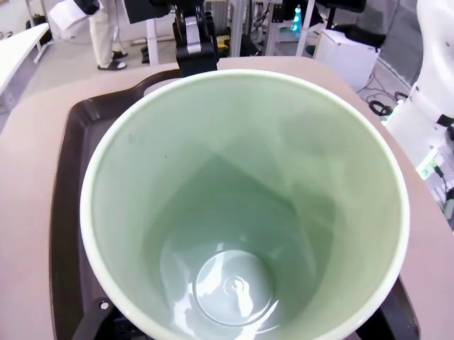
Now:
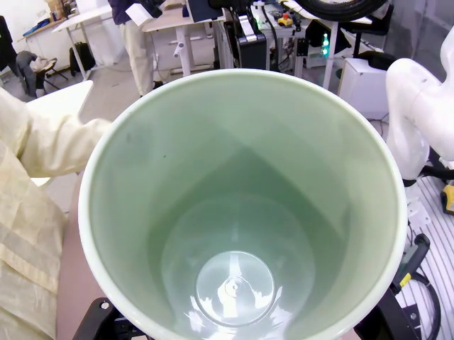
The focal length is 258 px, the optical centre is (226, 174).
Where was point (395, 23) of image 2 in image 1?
[367, 5]
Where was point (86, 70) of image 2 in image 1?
[42, 44]
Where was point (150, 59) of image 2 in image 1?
[110, 26]
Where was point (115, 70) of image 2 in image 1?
[73, 43]
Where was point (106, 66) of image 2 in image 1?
[63, 39]
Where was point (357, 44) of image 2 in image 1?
[330, 20]
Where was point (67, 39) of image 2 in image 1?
[25, 10]
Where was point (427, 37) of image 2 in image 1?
[400, 20]
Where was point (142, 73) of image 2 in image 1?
[101, 40]
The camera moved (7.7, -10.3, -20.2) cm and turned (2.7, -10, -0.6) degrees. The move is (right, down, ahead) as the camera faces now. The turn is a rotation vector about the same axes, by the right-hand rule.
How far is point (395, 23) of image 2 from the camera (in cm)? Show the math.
In image 1: (367, 5)
Lens distortion: too large to triangulate
Depth ≈ 252.2 cm
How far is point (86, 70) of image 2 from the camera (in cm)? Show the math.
In image 1: (42, 44)
Lens distortion: too large to triangulate
Depth ≈ 300.4 cm
